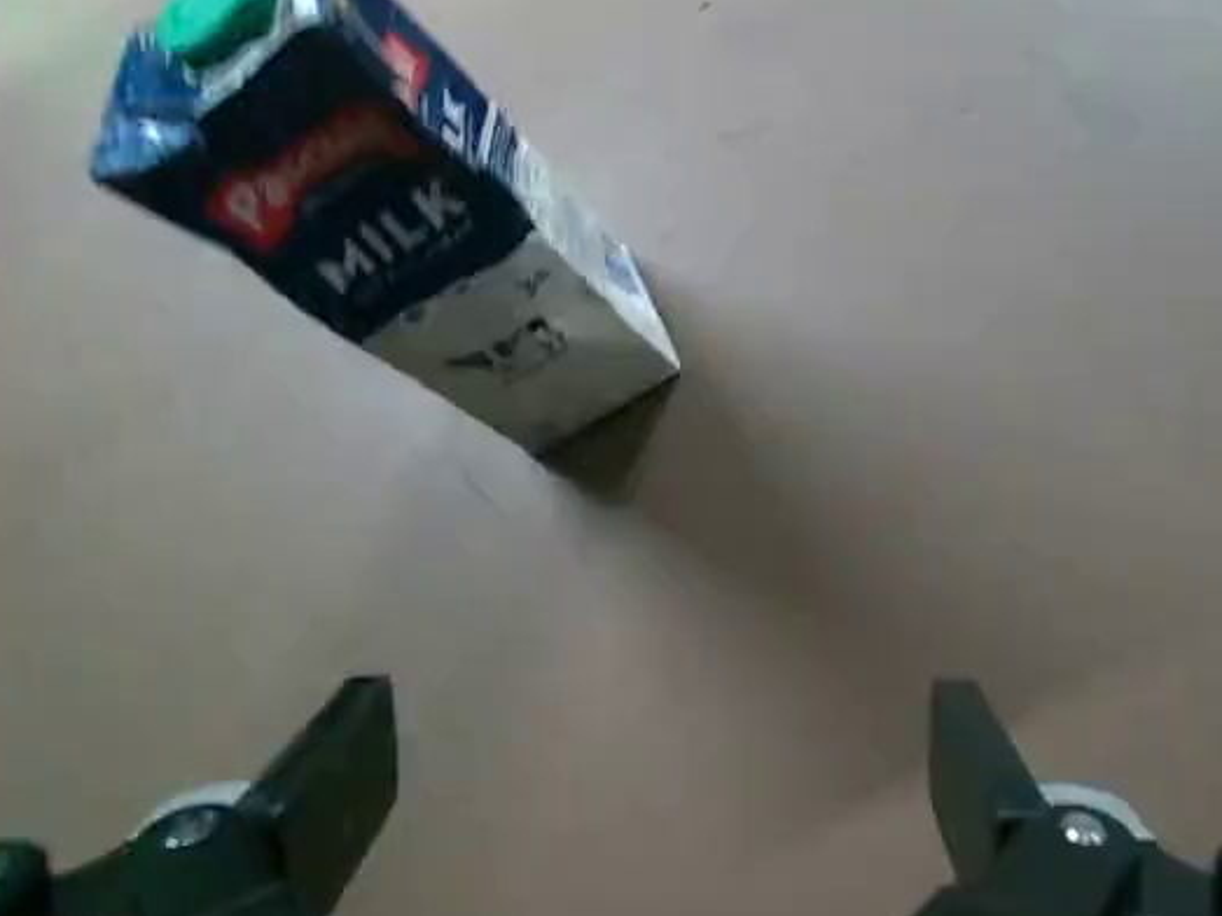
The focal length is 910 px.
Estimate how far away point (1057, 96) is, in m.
0.362
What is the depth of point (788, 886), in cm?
27.7
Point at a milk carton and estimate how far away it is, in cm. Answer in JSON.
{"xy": [391, 253], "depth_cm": 25.6}
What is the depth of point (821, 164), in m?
0.386
